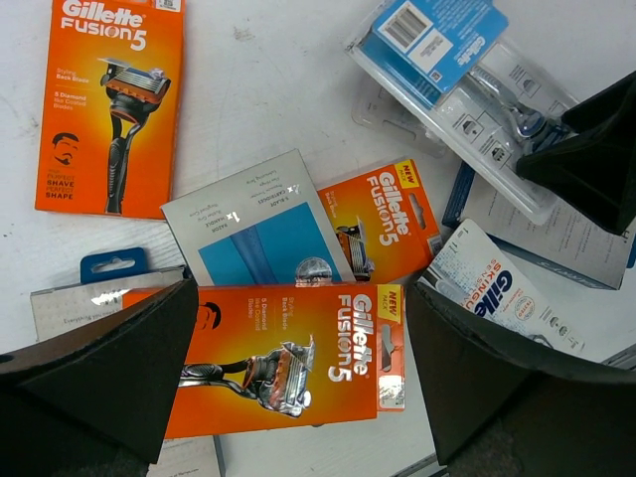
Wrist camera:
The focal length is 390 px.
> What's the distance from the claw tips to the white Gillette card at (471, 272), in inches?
about 10.0 in
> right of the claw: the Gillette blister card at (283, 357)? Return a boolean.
false
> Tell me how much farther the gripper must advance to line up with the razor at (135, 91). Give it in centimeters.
about 21.1 cm
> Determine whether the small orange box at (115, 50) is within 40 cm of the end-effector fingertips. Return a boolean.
true
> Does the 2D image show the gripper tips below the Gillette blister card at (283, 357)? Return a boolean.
false
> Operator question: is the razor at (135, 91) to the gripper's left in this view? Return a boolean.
true
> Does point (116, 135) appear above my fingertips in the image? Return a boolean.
true
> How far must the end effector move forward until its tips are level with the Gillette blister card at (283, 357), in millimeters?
about 30 mm
